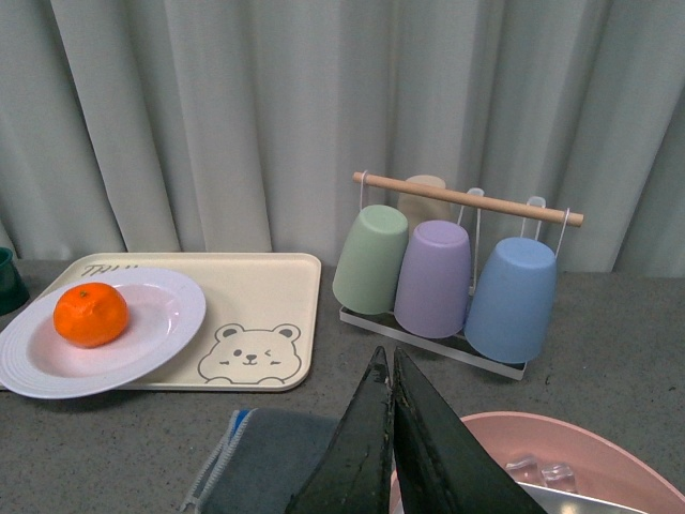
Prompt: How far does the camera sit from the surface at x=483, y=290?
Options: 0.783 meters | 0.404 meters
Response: 0.404 meters

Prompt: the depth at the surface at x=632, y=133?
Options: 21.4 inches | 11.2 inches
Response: 21.4 inches

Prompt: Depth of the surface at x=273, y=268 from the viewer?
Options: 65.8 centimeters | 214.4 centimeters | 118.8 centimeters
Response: 65.8 centimeters

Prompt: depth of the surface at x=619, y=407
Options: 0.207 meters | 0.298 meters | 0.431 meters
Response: 0.431 meters

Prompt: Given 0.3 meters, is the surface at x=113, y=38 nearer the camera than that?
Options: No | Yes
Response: No

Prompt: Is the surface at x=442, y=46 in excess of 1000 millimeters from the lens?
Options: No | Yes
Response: No

